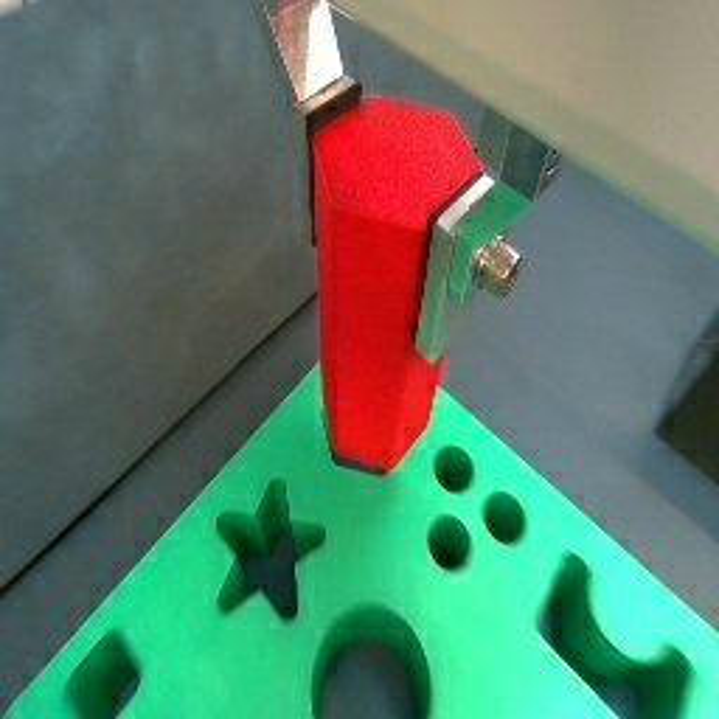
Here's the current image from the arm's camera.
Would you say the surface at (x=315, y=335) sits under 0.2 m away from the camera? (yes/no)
No

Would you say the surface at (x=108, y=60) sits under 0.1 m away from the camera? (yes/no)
No

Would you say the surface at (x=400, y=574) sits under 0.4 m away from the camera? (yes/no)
Yes

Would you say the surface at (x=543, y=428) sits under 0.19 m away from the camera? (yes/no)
No

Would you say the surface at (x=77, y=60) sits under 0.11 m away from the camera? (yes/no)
No

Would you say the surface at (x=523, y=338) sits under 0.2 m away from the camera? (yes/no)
No

